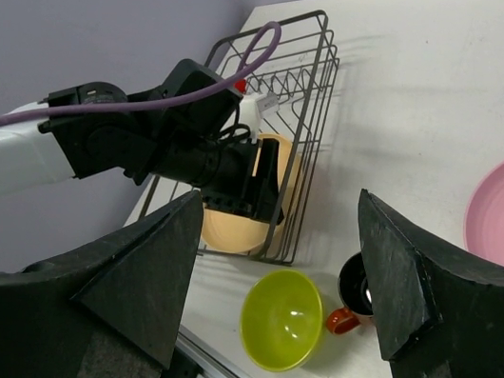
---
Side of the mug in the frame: right.
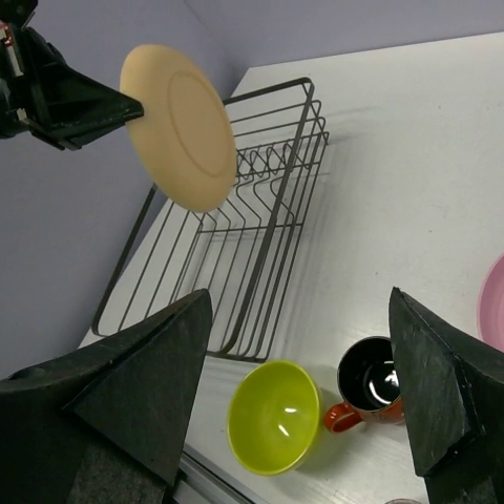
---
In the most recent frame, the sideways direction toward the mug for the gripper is right.
